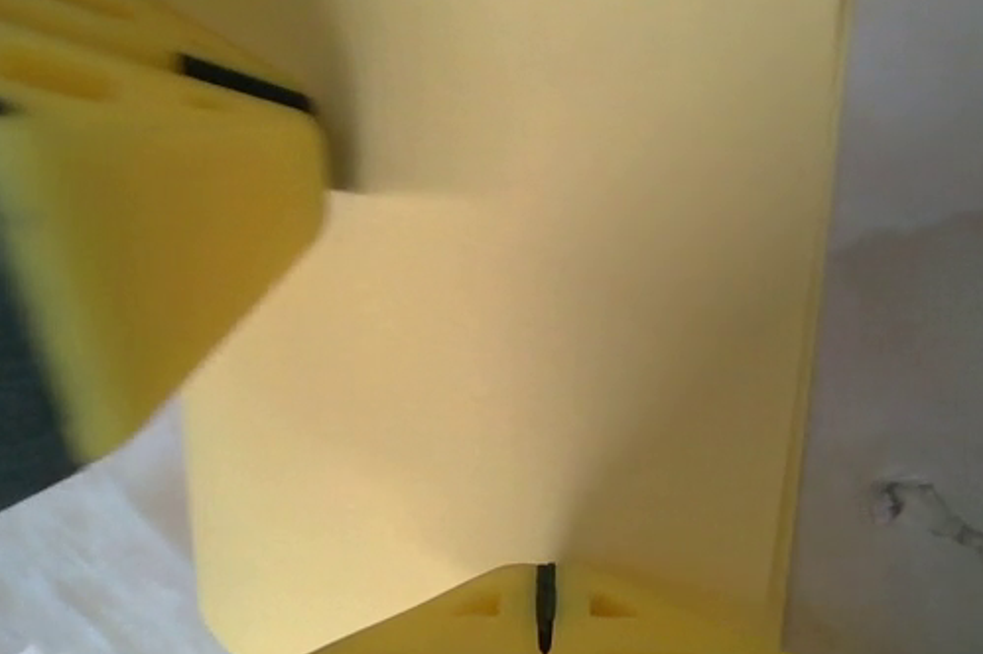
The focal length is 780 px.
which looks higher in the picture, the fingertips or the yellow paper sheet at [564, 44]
the yellow paper sheet at [564, 44]
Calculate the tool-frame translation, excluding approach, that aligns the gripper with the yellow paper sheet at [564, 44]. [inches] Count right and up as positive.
0.1, 2.5
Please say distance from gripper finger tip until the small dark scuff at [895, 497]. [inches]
1.6
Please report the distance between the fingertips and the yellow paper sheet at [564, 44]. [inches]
2.5
